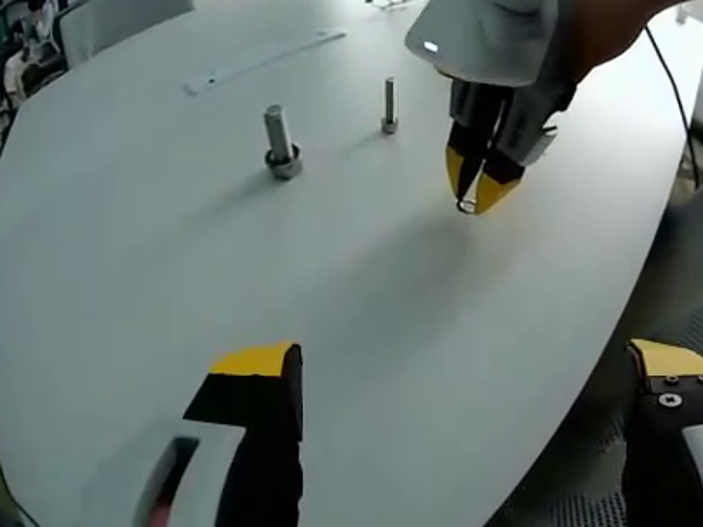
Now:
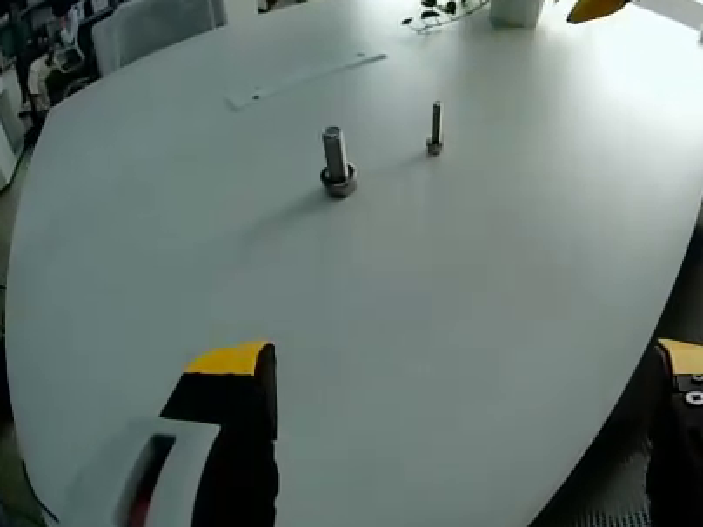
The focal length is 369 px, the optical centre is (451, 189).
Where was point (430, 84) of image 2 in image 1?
[387, 61]
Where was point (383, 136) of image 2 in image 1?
[336, 115]
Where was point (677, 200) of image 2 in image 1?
[647, 178]
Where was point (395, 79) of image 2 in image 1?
[352, 57]
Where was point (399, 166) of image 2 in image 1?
[352, 146]
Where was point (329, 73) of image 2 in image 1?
[288, 54]
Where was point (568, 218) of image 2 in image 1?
[526, 196]
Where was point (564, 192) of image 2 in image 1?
hidden
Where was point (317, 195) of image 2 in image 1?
[262, 178]
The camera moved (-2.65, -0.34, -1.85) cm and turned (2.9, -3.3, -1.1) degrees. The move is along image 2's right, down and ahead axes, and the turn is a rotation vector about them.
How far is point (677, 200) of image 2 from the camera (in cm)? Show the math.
In image 1: (647, 178)
Lens distortion: too large to triangulate
Depth by eye ≈ 38.4 cm
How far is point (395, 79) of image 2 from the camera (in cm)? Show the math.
In image 1: (352, 57)
Lens distortion: too large to triangulate
Depth by eye ≈ 56.4 cm
